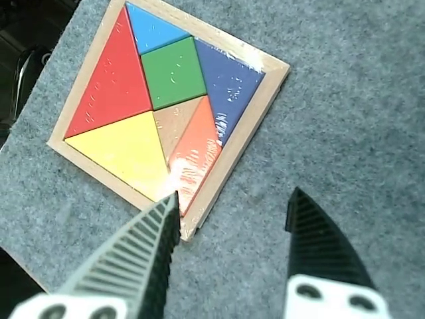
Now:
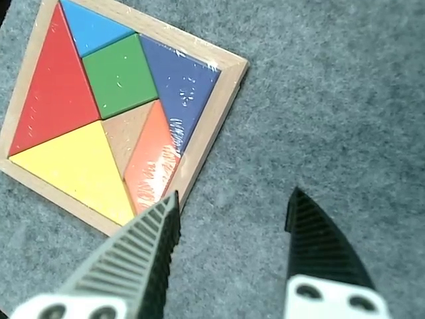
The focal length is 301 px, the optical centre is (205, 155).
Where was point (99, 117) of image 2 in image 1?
[151, 108]
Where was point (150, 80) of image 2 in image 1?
[200, 77]
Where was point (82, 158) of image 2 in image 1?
[132, 144]
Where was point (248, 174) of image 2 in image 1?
[282, 168]
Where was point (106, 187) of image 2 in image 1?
[151, 171]
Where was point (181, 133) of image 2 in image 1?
[225, 126]
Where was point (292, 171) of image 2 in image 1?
[322, 168]
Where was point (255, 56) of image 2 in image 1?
[295, 63]
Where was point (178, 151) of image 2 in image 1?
[220, 142]
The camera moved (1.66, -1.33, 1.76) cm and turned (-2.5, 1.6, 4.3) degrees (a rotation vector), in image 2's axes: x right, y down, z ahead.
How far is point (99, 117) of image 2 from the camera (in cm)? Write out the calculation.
Match in image 1: (151, 108)
Lens distortion: small
Without the rotation = (151, 108) rotated by (2.5, -1.6, -4.3) degrees = (138, 99)
Shift in x = 138 - 99 = 39 px
Pixels from centre = 138 - 205 = -67 px
Depth = (focal length * move right - pixels from centre * move ahead) / shift = (301 * 1.66 - (-67) * 1.76) / 39 = (499.66 - (-117.92)) / 39 = 617.58 / 39 = 15.8 cm
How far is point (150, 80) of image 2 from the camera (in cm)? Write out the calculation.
Match in image 1: (200, 77)
Lens distortion: small
Without the rotation = (200, 77) rotated by (2.5, -1.6, -4.3) degrees = (185, 64)
Shift in x = 185 - 150 = 35 px
Pixels from centre = 185 - 205 = -20 px
Depth = (focal length * move right - pixels from centre * move ahead) / shift = (301 * 1.66 - (-20) * 1.76) / 35 = (499.66 - (-35.2)) / 35 = 534.86 / 35 = 15.3 cm
